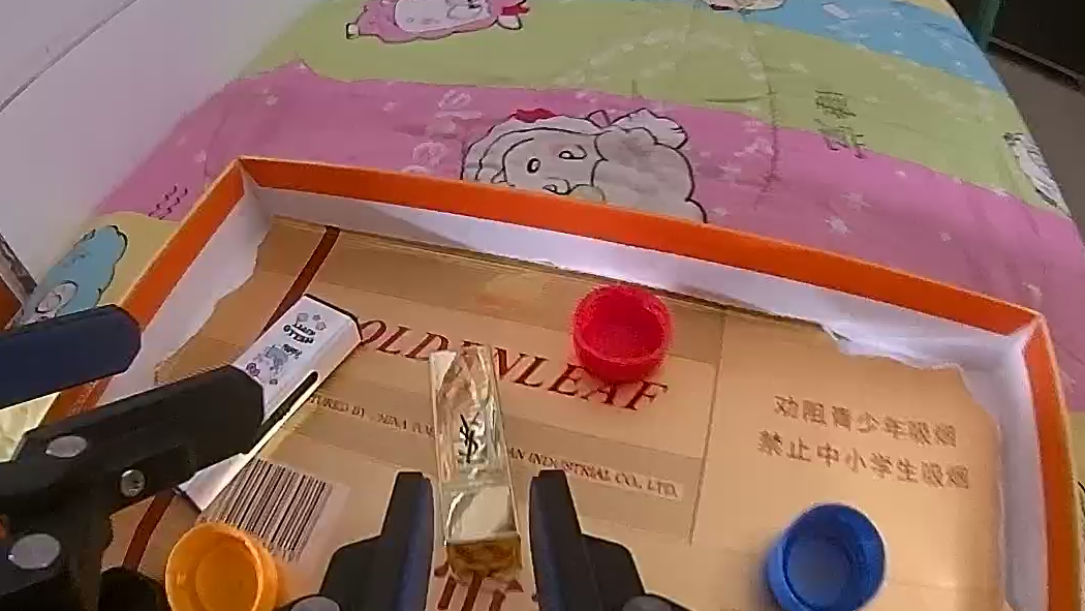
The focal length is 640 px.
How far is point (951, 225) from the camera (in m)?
0.225
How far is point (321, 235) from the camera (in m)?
0.239
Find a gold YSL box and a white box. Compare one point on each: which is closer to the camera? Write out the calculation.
Gold YSL box: pixel (470, 458), depth ≈ 15.6 cm
White box: pixel (298, 343), depth ≈ 19.1 cm
Comparison: 15.6 < 19.1
Closer: gold YSL box
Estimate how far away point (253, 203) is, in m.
0.238
